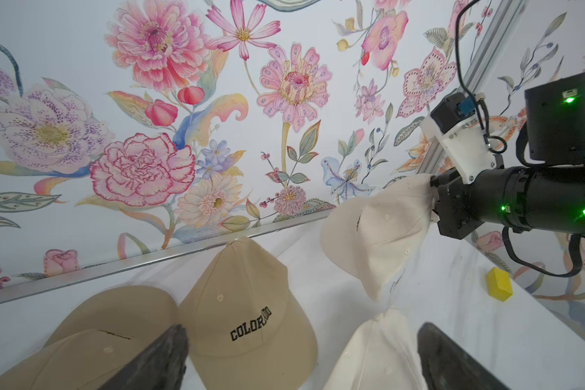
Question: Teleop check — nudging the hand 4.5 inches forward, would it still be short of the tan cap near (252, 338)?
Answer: Yes.

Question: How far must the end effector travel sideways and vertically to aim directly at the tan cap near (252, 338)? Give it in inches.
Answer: 2.9 left / 8.9 down

